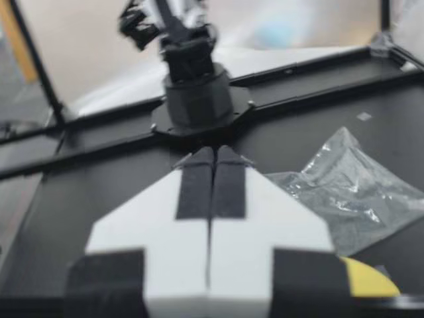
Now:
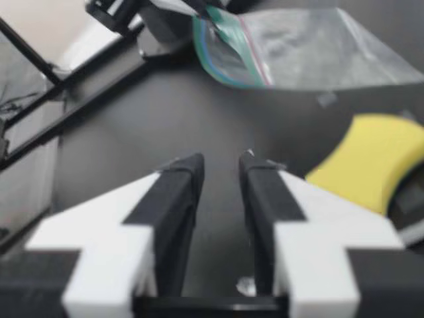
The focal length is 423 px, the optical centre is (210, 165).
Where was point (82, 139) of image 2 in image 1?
[67, 184]
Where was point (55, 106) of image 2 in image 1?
[50, 144]
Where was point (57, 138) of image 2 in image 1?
[41, 176]
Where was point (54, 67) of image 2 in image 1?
[64, 107]
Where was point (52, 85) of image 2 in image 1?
[55, 123]
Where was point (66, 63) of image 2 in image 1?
[76, 108]
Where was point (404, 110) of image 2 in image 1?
[382, 265]
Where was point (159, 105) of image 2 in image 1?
[154, 179]
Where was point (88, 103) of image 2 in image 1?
[85, 153]
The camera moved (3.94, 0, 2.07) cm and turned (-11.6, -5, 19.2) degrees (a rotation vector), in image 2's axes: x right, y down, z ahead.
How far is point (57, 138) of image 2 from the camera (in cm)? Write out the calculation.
Match in image 1: (41, 176)
Lens distortion: small
With the camera's turn undone = (41, 176) rotated by (11.6, 5, -19.2) degrees = (80, 140)
Disparity in x = 80 − 57 = 23 px
Pixels from centre = 80 − 210 = -130 px
Depth = (focal length × move right − pixels from centre × move ahead) / disparity = (423 × 3.94 − (-130) × 2.07) / 23 = (1666.62 − (-269.1)) / 23 = 1935.72 / 23 = 84.2 cm
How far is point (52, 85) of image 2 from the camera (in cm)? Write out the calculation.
Match in image 1: (55, 123)
Lens distortion: small
With the camera's turn undone = (55, 123) rotated by (11.6, 5, -19.2) degrees = (72, 86)
Disparity in x = 72 − 52 = 20 px
Pixels from centre = 72 − 210 = -138 px
Depth = (focal length × move right − pixels from centre × move ahead) / disparity = (423 × 3.94 − (-138) × 2.07) / 20 = (1666.62 − (-285.66)) / 20 = 1952.28 / 20 = 97.6 cm
